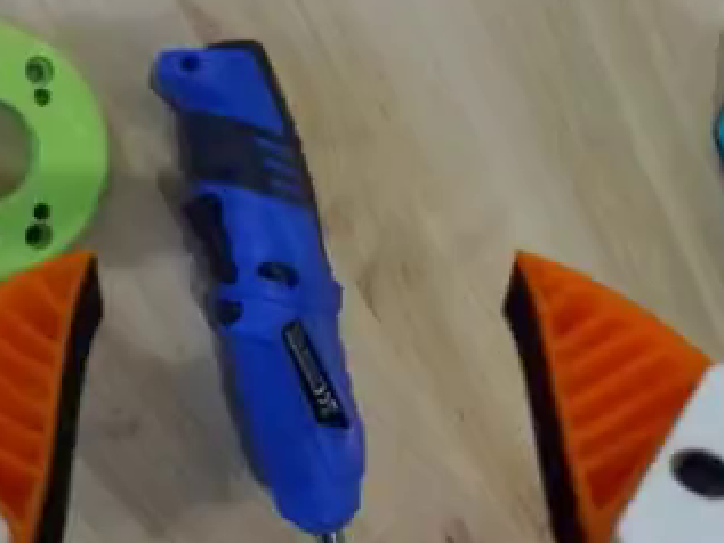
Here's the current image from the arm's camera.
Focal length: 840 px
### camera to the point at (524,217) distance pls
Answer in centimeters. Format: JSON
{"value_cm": 44.3}

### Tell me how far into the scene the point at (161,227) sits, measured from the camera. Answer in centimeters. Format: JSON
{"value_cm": 33.8}

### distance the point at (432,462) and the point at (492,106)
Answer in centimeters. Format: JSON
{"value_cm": 18.2}

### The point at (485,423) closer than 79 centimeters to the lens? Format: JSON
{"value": true}

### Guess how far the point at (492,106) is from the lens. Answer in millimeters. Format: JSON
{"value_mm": 423}

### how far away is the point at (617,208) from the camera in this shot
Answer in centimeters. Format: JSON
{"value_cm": 48.0}

